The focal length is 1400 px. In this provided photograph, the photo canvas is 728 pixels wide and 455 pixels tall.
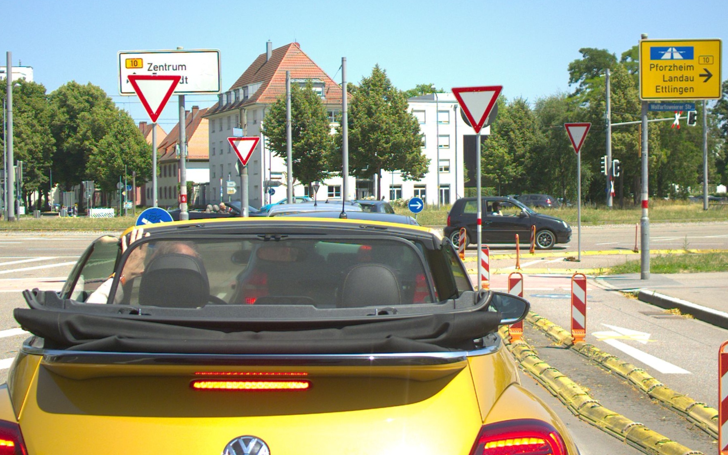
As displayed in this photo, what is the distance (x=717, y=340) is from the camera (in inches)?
611

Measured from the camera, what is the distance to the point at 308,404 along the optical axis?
348cm

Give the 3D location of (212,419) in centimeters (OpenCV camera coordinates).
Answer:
(-37, 46, 343)

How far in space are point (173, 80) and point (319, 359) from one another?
58.8ft

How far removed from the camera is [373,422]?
3436mm

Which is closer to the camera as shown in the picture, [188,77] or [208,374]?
[208,374]

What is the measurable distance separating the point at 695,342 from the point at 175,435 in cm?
1269

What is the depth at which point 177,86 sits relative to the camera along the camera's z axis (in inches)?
839

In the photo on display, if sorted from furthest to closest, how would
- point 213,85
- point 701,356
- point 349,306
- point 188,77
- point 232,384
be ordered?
point 213,85, point 188,77, point 701,356, point 349,306, point 232,384

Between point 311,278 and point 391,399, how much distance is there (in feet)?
4.00

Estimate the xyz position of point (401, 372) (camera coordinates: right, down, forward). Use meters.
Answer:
(0.10, 0.37, 3.58)

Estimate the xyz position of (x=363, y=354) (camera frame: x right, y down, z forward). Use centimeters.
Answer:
(0, 33, 370)

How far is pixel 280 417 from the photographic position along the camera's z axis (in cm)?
343

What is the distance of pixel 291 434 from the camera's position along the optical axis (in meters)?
3.41

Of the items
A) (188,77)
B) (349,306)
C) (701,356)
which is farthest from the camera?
(188,77)

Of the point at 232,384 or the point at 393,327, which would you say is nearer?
the point at 232,384

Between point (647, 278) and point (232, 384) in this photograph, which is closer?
point (232, 384)

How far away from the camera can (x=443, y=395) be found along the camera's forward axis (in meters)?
3.48

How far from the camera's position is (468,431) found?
3.49 m

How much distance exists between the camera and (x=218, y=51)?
25.5 metres

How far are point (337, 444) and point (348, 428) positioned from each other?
5 cm

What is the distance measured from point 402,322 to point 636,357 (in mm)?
9688

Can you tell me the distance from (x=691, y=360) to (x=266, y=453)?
35.7 feet
